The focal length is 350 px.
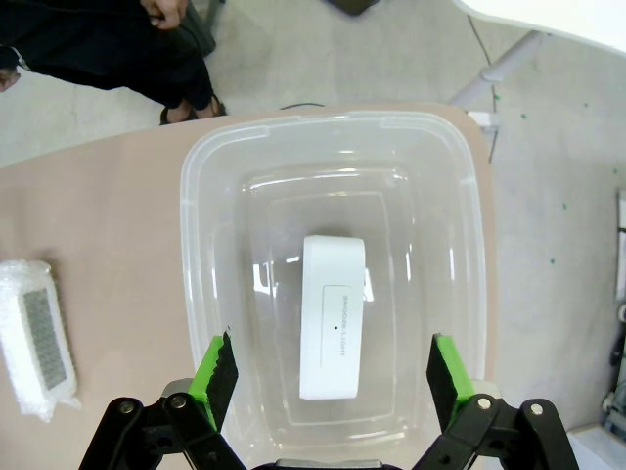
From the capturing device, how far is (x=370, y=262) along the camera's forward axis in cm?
33.7

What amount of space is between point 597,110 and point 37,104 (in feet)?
8.613

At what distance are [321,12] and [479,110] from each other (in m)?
0.741

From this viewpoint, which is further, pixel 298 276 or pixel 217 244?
pixel 298 276

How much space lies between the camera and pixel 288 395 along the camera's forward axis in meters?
0.344

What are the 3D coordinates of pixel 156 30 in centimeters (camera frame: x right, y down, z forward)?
(-26.0, -35.3, 47.4)

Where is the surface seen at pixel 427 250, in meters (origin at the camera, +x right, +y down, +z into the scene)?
(0.110, 0.005, 0.329)

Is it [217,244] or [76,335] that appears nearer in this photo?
[217,244]

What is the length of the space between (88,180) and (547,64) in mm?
1749

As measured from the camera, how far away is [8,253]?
1.099 feet

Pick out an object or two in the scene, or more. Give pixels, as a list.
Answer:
- clear plastic tub [333,119]

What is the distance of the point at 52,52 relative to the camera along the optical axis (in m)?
0.358

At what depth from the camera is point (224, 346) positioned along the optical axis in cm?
12.9

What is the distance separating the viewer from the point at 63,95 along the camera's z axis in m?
1.186

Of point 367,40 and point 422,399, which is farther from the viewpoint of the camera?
point 367,40

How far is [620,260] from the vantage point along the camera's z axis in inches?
49.12

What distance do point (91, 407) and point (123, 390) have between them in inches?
2.60

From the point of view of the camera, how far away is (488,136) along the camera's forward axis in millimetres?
1226
